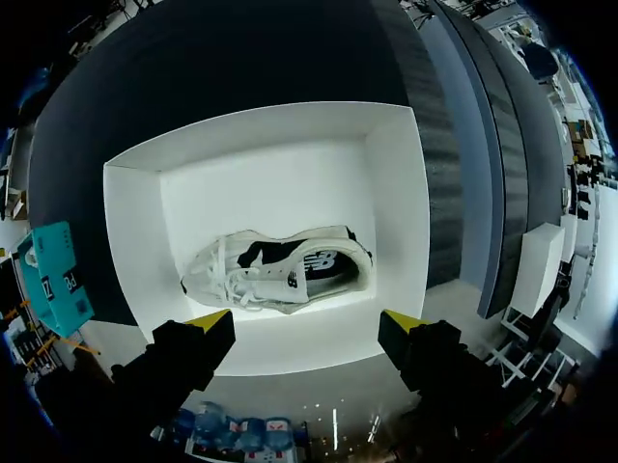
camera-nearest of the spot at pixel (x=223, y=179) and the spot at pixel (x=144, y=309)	the spot at pixel (x=144, y=309)
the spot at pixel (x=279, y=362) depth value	238 mm
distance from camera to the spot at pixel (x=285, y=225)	324 mm
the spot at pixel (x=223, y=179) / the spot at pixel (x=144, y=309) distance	235 mm
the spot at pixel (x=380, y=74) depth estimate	287 mm
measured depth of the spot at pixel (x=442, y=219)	359 mm
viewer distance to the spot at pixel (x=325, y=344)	265 mm
